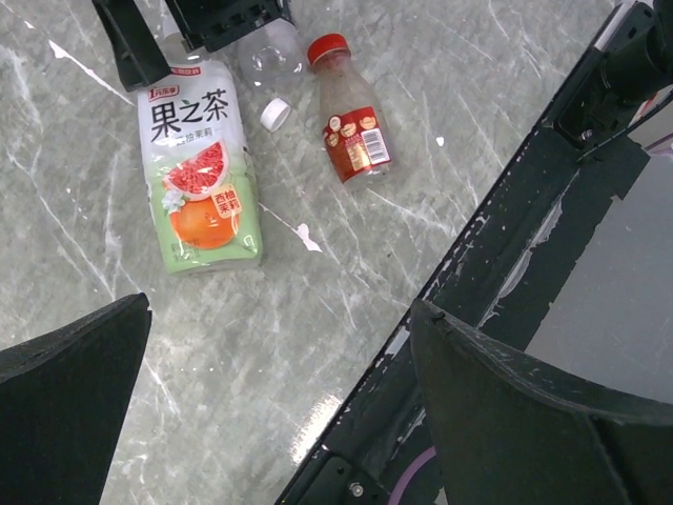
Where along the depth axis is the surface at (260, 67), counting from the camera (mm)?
I'd say 405 mm.
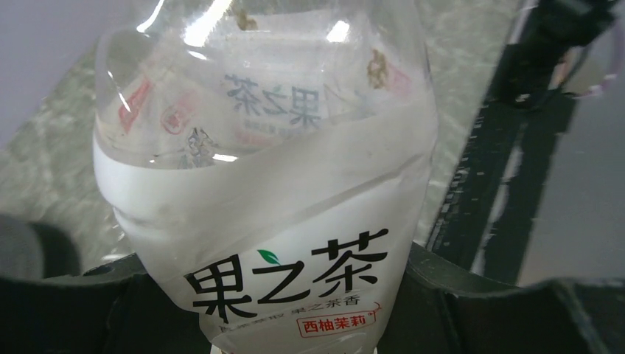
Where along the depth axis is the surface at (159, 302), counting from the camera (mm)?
I'd say 78 mm.
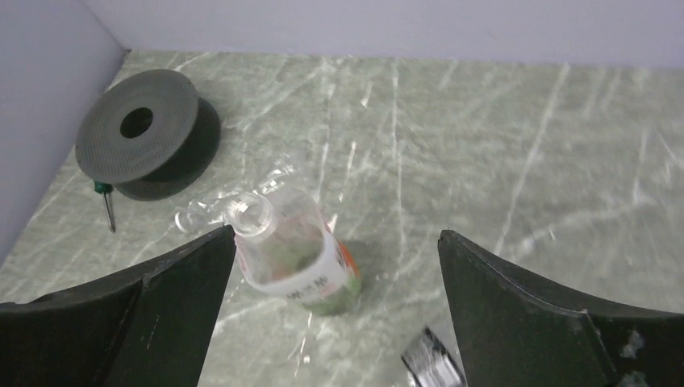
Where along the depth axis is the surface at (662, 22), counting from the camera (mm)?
I'd say 410 mm.
